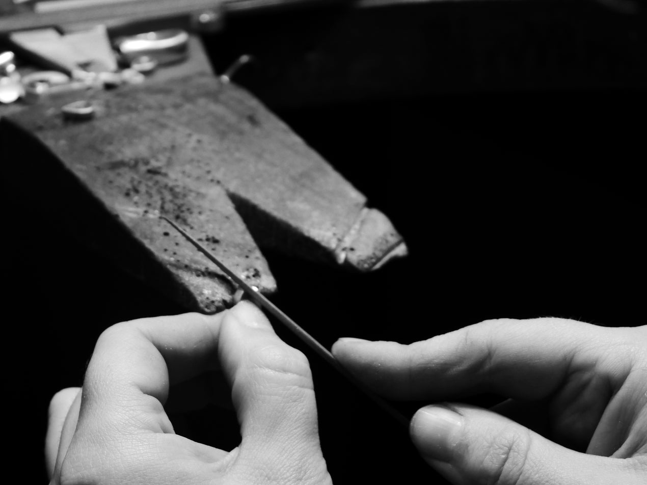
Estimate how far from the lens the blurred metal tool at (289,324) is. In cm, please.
31.1 cm

